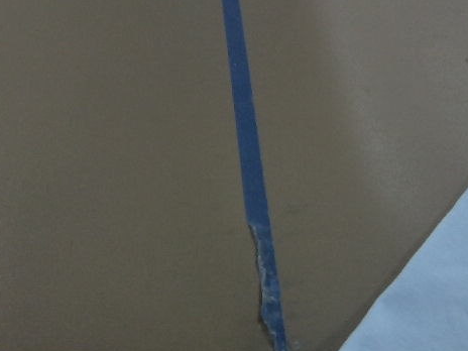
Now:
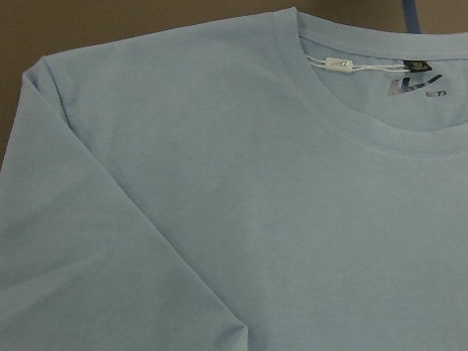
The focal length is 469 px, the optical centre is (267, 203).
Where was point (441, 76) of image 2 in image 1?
out of view
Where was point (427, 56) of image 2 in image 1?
out of view
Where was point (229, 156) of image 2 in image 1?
out of view
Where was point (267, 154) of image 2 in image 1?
out of view
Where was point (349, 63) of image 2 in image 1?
out of view
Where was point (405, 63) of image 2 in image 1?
out of view
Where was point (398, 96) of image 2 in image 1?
out of view
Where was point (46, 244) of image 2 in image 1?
out of view
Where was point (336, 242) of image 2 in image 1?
out of view
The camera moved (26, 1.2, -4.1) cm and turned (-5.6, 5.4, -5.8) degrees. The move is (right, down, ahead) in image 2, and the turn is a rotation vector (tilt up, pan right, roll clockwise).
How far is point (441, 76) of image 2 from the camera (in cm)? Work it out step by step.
Same point in image 1: out of view, so can't triangulate
Depth by eye: about 32.2 cm
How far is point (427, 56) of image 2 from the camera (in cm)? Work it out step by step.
Same point in image 1: out of view, so can't triangulate
Depth by eye: about 32.7 cm
